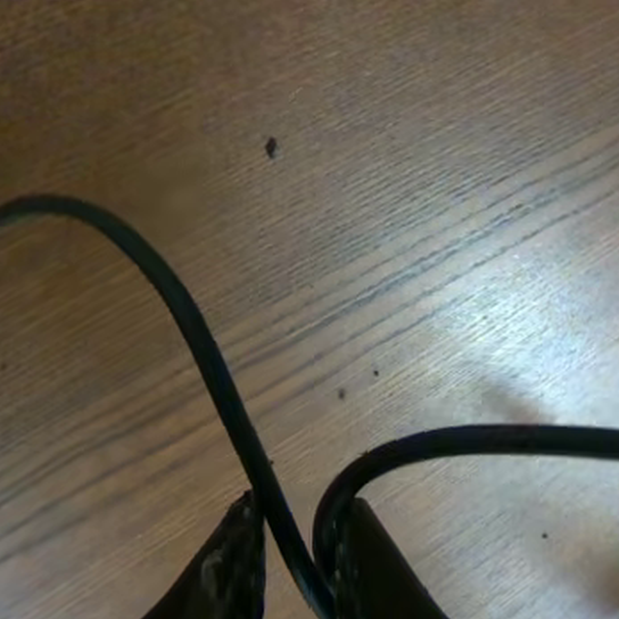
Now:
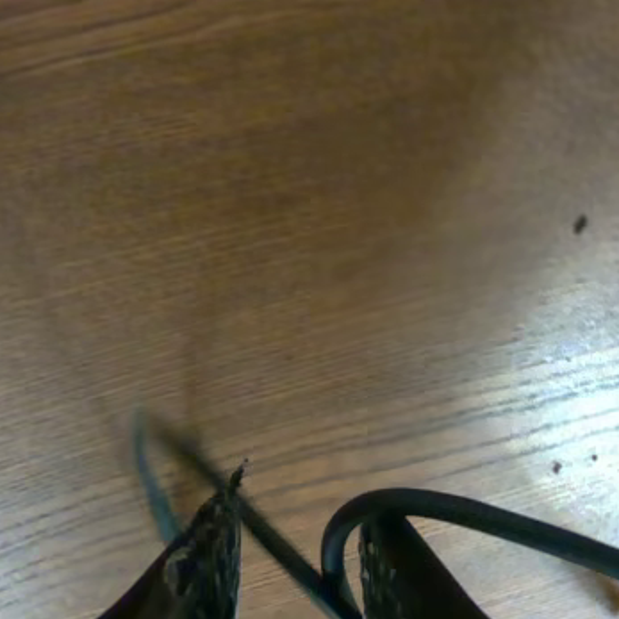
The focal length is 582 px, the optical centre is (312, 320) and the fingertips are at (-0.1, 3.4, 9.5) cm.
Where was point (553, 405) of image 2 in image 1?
[315, 334]
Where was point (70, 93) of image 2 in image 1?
out of view
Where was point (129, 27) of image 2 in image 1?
out of view
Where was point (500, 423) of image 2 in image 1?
[266, 368]
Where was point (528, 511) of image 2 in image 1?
[330, 443]
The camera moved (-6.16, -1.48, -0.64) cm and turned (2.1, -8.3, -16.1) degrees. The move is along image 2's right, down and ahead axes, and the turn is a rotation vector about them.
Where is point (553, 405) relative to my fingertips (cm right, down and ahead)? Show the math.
Match in image 1: (315, 334)
Lens distortion: small
Without the rotation = (315, 334) rotated by (-2.1, 8.3, 16.1) degrees = (392, 368)
Disparity in x = 392 - 553 = -161 px
Pixels from centre = 392 - 312 = 80 px
Depth = (focal length · move right - pixels from centre · move ahead) / disparity = (582 · (-6.16) - 80 · (-0.64)) / (-161) = (-3585.12 - (-51.2)) / (-161) = -3533.92 / (-161) = 21.9 cm
Right of the camera = (x - centre x) · depth / focal length = (553 - 312) · 21.9 / 582 = 9.1 cm
Down from the camera = (y - centre y) · depth / focal length = (405 - 320) · 21.9 / 582 = 3.2 cm
From the fingertips = (right, down, depth) - fingertips = (9.1, 3.2, 21.9) - (-0.1, 3.4, 9.5) = (9.2, -0.2, 12.4) cm
Between the fingers? no
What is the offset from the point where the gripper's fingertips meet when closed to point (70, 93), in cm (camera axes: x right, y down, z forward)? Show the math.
Match in image 1: out of view, so can't triangulate
Depth ≈ 15.9 cm
Right of the camera = (x - centre x) · depth / focal length = (70 - 312) · 15.9 / 582 = -6.6 cm
Down from the camera = (y - centre y) · depth / focal length = (93 - 320) · 15.9 / 582 = -6.2 cm
From the fingertips = (right, down, depth) - fingertips = (-6.6, -6.2, 15.9) - (-0.1, 3.4, 9.5) = (-6.5, -9.6, 6.4) cm
Between the fingers? no
